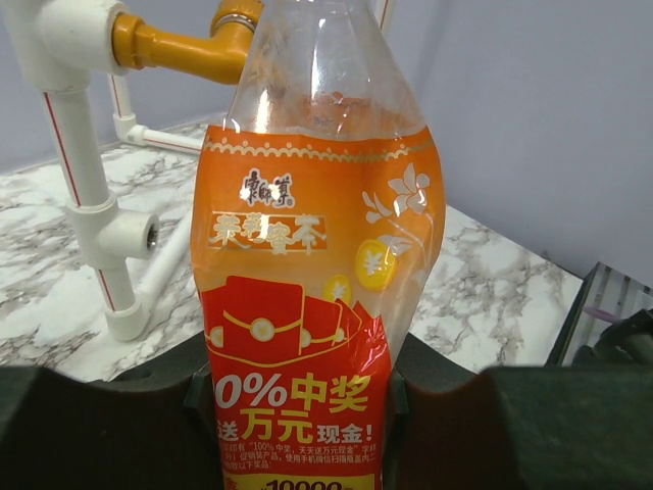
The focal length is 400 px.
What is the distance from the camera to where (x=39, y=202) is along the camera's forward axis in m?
0.535

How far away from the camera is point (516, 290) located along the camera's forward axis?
1.890ft

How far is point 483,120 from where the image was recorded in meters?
0.662

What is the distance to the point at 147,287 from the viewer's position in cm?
42.9

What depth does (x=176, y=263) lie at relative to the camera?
48.0 cm

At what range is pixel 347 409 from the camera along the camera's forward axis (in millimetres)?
75

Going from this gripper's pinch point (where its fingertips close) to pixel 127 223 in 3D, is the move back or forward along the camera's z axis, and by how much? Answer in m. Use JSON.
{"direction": "forward", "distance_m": 0.153}

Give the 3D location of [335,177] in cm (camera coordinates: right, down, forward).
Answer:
(0.1, -1.4, 7.7)

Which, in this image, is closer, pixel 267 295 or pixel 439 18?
pixel 267 295

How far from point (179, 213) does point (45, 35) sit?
37.7 cm

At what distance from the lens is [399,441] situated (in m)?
0.065

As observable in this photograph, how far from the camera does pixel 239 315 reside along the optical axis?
72 millimetres

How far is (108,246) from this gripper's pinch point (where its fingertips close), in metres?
0.226

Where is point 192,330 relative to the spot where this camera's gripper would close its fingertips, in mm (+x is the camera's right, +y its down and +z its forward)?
(-142, 68, 283)

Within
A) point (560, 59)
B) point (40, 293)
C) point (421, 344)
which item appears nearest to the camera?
point (421, 344)

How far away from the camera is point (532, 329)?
0.525 meters

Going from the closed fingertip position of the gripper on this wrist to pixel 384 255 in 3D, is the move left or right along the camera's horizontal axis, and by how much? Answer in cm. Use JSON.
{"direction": "right", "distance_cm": 1.8}

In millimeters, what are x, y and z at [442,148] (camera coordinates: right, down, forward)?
(205, -185, 729)

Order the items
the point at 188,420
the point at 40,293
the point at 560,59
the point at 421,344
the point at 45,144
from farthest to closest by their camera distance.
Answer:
1. the point at 45,144
2. the point at 560,59
3. the point at 40,293
4. the point at 421,344
5. the point at 188,420

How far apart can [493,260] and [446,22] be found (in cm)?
38.4

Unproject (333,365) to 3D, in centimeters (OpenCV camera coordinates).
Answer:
(0.1, 2.1, 7.4)

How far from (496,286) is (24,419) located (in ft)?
1.982

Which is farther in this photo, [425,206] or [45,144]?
[45,144]

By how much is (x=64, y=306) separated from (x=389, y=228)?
45.6cm

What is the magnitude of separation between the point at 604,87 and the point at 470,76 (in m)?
0.188

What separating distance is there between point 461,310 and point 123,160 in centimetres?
56.5
